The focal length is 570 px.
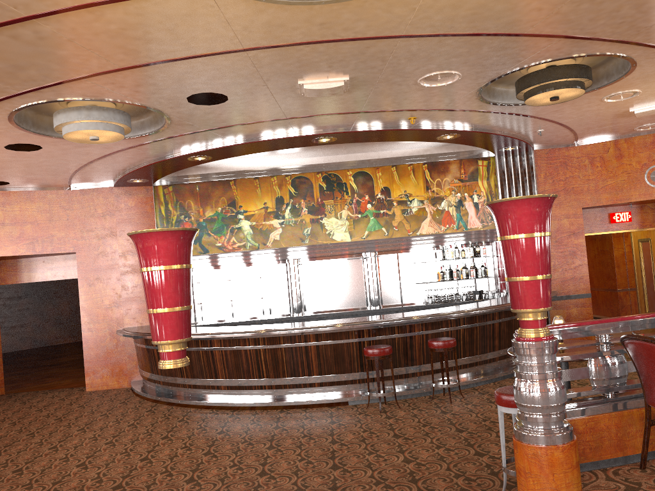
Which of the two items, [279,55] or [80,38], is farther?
[279,55]

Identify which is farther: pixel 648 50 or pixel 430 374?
pixel 430 374

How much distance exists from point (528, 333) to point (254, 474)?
2992 millimetres

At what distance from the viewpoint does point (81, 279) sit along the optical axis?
10.00 metres

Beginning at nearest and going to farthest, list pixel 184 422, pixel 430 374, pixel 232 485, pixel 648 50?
pixel 232 485 < pixel 648 50 < pixel 184 422 < pixel 430 374

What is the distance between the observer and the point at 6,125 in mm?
6163

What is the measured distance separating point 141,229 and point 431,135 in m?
5.39

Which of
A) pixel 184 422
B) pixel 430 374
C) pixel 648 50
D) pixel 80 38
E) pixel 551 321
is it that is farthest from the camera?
pixel 551 321

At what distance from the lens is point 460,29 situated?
183 inches

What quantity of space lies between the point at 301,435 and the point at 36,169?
222 inches

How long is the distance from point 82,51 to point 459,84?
12.3ft

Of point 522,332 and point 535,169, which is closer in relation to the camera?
point 522,332

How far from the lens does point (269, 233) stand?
33.9ft

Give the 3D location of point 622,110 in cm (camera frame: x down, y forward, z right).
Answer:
(-200, 798, 414)

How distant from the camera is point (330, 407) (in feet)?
23.6

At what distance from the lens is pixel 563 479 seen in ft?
9.64

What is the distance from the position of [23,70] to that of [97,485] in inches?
143

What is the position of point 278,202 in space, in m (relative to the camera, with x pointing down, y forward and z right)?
(-0.93, 10.35, -0.89)

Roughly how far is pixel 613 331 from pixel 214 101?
5.13 meters

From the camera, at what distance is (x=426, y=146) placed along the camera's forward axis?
10.3 m

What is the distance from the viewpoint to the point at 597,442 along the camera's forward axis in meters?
3.40

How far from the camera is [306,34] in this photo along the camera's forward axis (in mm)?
4485

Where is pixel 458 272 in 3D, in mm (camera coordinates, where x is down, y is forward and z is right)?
(353, 10355, 2388)
